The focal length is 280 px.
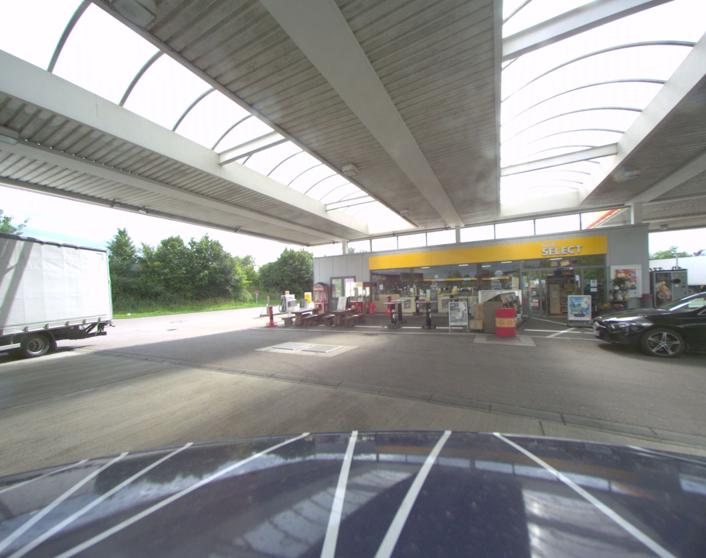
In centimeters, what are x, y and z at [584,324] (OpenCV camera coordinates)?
(851, 167, 996)

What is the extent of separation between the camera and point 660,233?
18442 mm

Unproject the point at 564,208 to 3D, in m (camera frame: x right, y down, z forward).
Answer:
(9.39, -3.12, 12.33)

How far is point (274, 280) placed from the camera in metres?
40.0

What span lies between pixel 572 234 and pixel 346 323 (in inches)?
439

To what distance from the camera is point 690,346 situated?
18.4ft

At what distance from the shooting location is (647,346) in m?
5.89

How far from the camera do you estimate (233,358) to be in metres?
7.57

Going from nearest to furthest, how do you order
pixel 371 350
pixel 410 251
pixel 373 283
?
pixel 371 350 < pixel 410 251 < pixel 373 283

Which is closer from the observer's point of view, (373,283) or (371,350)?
(371,350)

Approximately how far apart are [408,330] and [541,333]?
4846 mm

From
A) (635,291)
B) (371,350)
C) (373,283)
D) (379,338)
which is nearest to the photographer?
(371,350)

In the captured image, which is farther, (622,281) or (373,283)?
(373,283)

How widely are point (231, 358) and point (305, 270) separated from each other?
118 ft

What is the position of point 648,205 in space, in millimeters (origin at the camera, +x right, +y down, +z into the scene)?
(12512, -3108, 11731)

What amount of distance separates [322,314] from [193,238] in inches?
855

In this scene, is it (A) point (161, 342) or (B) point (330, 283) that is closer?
(A) point (161, 342)

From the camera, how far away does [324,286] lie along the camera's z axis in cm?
1837

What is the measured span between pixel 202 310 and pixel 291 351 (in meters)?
24.3

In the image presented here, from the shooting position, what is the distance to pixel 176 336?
44.0 ft

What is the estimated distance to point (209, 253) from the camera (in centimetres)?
3336

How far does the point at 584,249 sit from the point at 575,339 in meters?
5.98

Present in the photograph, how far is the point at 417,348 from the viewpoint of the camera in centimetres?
806
